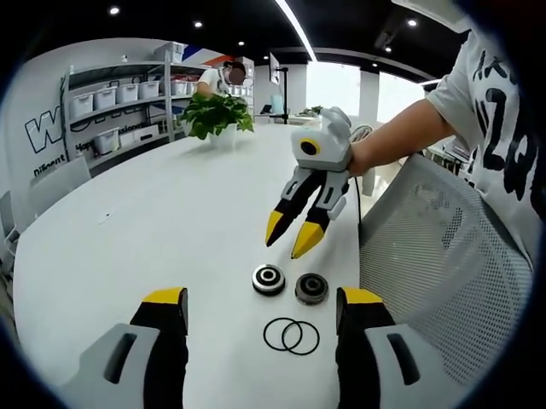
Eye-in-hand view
> the depth at the spot at pixel column 326, row 95? A rough figure will do. Reply in plain English.
4372 millimeters, roughly.
> Note to self: check how much farther the spot at pixel column 236, row 55 is from the camera than the spot at pixel column 416, row 220. A rough figure will do. Reply in plain English.
Looks like 3370 millimeters.
> Please determine whether the spot at pixel column 207, row 192 is closer to the camera than the spot at pixel column 333, row 188.
No.
> Depth estimate for the spot at pixel column 388, row 112, please. A rough figure will do. Reply in plain English.
About 3841 millimeters.
> Please determine how far apart the spot at pixel column 236, row 55 and the spot at pixel column 378, row 255 are. A rough figure will do. Reply in plain English.
~5475 millimeters
> 100 millimeters: is the spot at pixel column 378, row 255 farther than that from the camera?
Yes.
